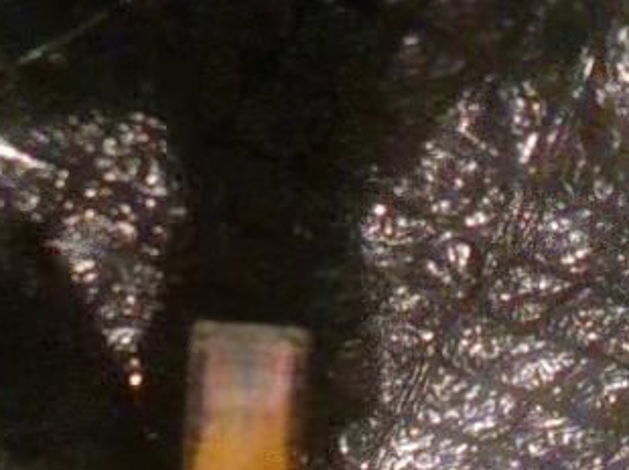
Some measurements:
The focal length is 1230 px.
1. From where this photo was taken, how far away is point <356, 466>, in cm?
14.3 cm
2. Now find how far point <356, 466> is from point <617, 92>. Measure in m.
0.052 m
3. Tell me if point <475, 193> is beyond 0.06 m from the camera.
yes
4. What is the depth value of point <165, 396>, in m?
0.129 m
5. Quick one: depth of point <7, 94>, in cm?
10.4 cm
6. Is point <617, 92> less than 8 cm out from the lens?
no
